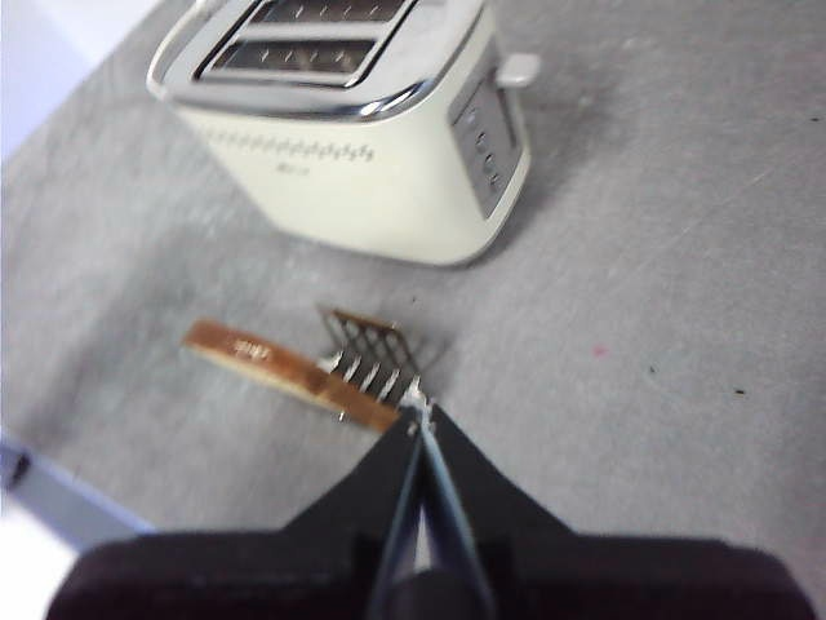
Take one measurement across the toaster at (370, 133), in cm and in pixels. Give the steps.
Actual span ≈ 26.0 cm
Edge pixels: (192, 133), (525, 133)
Span in the image = 525 - 192 = 333 px
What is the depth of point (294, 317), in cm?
52.1
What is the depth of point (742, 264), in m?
0.41
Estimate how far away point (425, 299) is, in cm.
48.5
